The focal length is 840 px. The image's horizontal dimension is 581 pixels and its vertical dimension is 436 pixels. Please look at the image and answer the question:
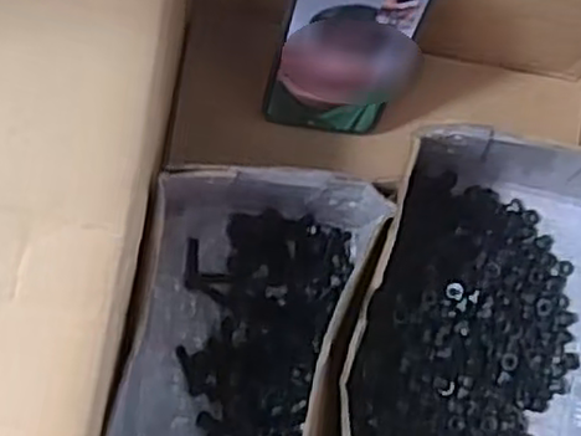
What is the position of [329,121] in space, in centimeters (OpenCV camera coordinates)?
(2.4, -6.0, 52.0)

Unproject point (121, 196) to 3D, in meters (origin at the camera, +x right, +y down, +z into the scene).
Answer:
(-0.077, -0.010, 0.383)

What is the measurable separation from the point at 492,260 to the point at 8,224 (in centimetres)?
28.4

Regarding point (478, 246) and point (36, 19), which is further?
point (478, 246)

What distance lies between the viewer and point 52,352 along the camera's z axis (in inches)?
14.76

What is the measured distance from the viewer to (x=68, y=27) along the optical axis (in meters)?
0.39

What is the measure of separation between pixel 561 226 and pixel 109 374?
0.30 metres

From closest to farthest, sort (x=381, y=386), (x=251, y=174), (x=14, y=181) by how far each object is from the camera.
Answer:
(x=14, y=181) → (x=251, y=174) → (x=381, y=386)

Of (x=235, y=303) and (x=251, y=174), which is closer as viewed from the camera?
(x=251, y=174)

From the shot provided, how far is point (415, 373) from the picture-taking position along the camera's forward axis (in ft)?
1.60

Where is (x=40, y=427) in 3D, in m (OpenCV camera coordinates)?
(-0.112, 0.094, 0.372)

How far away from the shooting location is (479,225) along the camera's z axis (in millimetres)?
517

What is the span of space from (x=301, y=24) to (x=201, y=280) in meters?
0.17

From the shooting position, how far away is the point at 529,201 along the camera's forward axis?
20.82 inches

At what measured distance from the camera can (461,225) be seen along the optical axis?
0.52 meters

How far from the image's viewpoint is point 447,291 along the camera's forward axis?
0.50 m

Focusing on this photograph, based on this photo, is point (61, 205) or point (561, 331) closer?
point (61, 205)

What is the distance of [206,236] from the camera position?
1.697 feet

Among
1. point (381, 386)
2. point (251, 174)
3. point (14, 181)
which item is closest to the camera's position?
point (14, 181)

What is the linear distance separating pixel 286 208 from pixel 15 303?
7.90 inches

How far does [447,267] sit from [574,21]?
0.16m

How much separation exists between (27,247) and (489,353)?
0.913 ft

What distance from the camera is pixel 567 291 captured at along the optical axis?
1.704 feet
